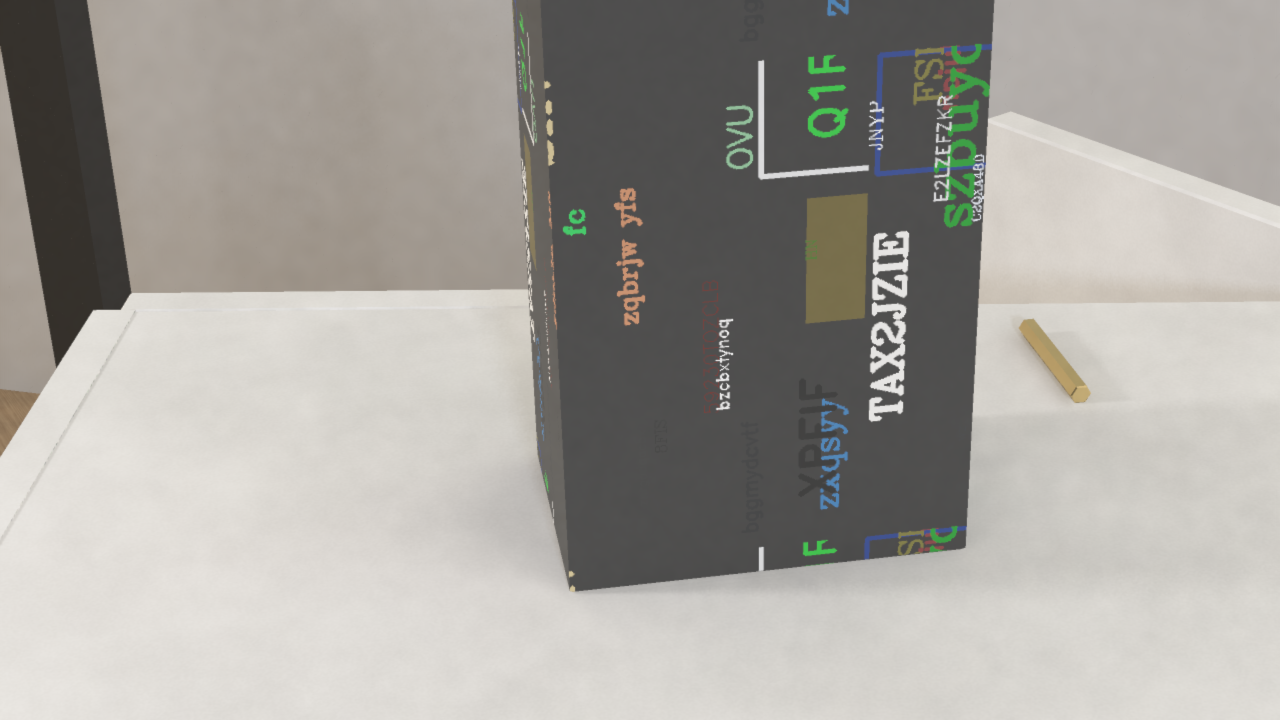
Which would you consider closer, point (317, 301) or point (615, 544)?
point (615, 544)

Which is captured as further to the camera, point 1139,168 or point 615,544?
point 1139,168

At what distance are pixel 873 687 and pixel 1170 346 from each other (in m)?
0.194

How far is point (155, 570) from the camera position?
1.656ft

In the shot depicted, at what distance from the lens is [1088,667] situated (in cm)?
45.8

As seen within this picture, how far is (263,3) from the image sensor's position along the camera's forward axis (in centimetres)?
340.4

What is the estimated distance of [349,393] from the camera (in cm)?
58.6

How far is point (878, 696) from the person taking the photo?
0.451 metres

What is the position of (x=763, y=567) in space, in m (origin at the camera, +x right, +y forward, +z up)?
(0.030, 0.496, -0.050)

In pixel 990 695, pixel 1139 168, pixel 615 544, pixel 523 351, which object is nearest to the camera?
pixel 990 695

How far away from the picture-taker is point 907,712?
0.445 m

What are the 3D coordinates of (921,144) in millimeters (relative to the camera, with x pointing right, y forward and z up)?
(62, 453, 47)

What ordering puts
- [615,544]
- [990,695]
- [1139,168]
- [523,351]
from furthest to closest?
[1139,168] > [523,351] > [615,544] > [990,695]

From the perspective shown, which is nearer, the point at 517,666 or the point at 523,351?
the point at 517,666

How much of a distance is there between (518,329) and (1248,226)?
0.824ft

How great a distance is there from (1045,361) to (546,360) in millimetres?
166

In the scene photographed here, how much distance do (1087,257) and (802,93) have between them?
1.095 feet

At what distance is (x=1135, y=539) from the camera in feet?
1.658

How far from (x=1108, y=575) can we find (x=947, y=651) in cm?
5.2

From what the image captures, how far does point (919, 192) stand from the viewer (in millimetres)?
458

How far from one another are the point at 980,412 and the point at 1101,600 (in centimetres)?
9.5

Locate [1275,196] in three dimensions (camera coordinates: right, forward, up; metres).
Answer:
(0.951, 3.076, 0.245)

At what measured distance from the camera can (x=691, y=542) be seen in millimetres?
489
